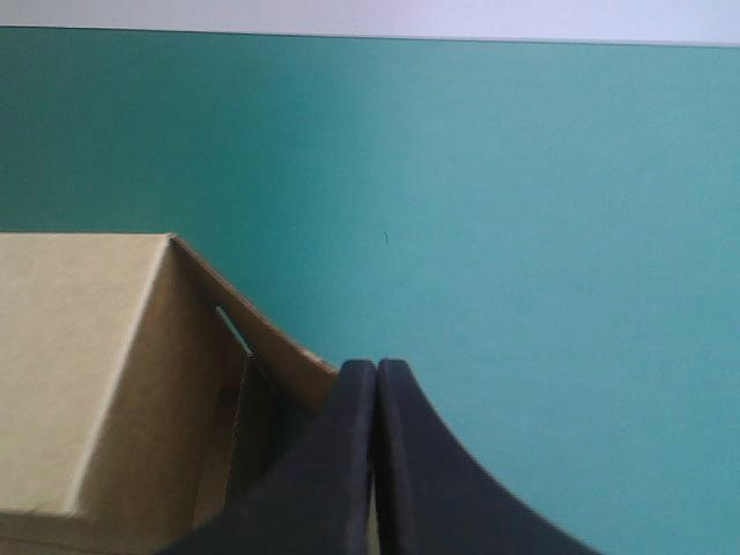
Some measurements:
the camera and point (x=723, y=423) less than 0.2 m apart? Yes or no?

no

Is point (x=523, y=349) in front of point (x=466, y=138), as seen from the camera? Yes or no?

yes

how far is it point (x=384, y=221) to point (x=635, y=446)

Close to 0.224 m.

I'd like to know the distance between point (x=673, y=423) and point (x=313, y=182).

About 0.302 m, straight-line.

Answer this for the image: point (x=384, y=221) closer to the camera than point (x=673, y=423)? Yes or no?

no

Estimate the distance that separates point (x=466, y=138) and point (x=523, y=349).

I get 0.187 m.

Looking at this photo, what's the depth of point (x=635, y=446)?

I'd estimate 0.344 m.

